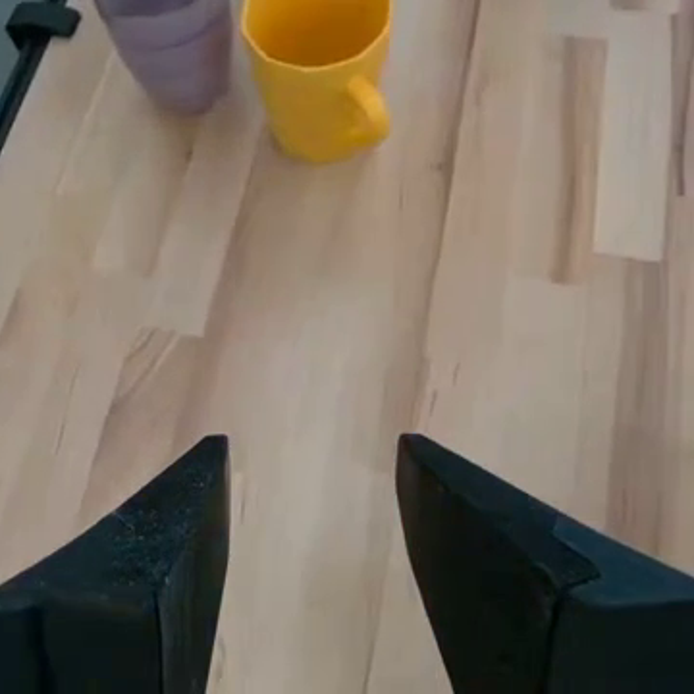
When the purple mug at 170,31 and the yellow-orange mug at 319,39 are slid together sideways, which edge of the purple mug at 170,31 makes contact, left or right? Right.
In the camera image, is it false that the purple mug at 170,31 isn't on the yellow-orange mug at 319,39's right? No.
